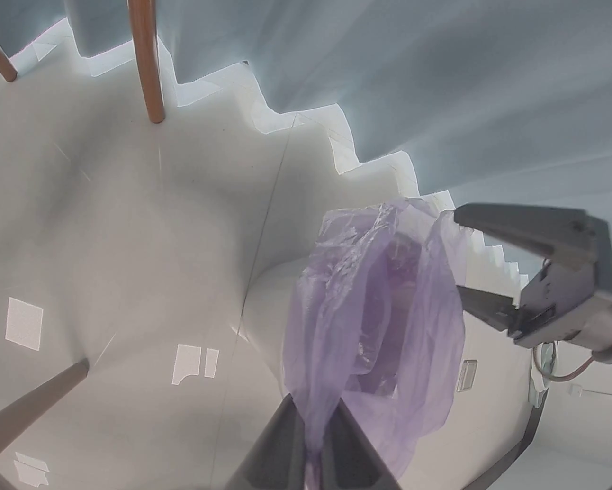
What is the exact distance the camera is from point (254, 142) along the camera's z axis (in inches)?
17.06

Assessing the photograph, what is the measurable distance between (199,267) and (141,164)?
0.642 ft

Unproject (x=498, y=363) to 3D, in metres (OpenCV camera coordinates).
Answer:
(0.841, 0.497, 0.820)

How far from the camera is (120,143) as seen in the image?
331 millimetres

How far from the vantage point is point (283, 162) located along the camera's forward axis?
45.5 cm

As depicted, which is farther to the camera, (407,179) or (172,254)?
(407,179)

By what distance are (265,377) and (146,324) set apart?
0.219 meters

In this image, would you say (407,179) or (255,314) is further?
(407,179)

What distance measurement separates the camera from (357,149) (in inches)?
19.07

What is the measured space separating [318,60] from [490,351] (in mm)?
1089

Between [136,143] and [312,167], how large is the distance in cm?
32.3

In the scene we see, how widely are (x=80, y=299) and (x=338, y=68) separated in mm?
518

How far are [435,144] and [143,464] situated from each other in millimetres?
863

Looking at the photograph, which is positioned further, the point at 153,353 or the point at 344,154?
the point at 344,154

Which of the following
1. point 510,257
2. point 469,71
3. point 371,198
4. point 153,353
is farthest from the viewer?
point 510,257

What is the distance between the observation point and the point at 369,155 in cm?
47.6

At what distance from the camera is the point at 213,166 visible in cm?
39.7

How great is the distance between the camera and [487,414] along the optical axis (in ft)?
2.541

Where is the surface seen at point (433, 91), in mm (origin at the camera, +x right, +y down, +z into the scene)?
(189, -233, 313)

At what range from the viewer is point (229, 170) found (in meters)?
0.409

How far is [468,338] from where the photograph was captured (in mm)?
721

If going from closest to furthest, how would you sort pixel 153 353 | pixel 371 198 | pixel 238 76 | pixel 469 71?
1. pixel 469 71
2. pixel 153 353
3. pixel 238 76
4. pixel 371 198

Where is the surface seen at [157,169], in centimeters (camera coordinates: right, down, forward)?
(-24.0, -12.5, 35.6)
